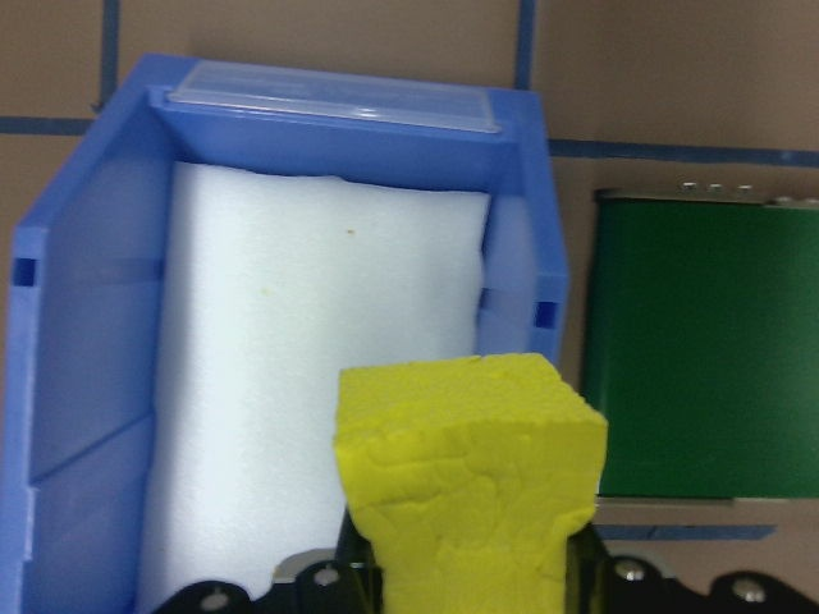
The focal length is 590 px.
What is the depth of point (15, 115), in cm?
34.1
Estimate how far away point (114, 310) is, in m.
0.27
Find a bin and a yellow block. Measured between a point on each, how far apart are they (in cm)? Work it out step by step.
Bin: pixel (90, 242), depth ≈ 24.4 cm
Yellow block: pixel (470, 457), depth ≈ 12.5 cm
Gap across the image ≈ 15.7 cm
Depth gap = 24.4 − 12.5 = 11.9 cm
Distance = √(gap across the image² + depth gap²) = √(15.7² + 11.9²) = 19.7 cm
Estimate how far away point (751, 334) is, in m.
0.29
